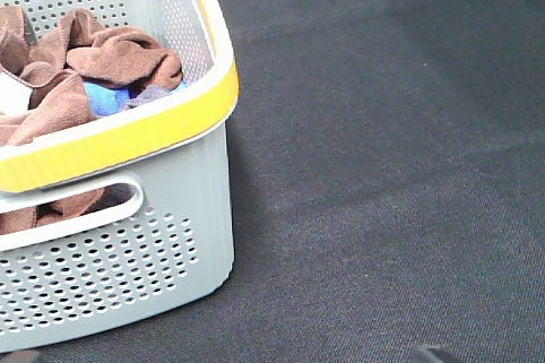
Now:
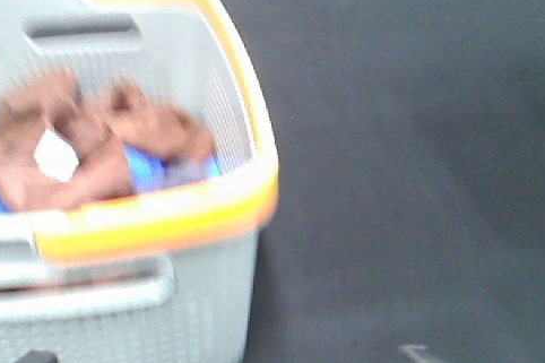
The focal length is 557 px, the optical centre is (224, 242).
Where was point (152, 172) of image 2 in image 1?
[116, 101]
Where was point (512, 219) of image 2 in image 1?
[500, 97]
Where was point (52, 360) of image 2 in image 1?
on the gripper
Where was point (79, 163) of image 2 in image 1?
[35, 100]
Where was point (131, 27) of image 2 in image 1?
out of view
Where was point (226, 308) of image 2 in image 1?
[205, 221]
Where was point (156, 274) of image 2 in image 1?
[122, 192]
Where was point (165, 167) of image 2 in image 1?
[131, 95]
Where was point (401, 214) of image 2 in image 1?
[384, 109]
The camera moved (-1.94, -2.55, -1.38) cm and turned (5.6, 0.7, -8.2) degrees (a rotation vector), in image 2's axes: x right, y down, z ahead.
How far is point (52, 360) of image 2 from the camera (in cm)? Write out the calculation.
In image 1: it moves with the camera, so can't triangulate
Estimated depth ≈ 11.4 cm
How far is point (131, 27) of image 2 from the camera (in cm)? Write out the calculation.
In image 1: out of view, so can't triangulate
Estimated depth ≈ 59.3 cm
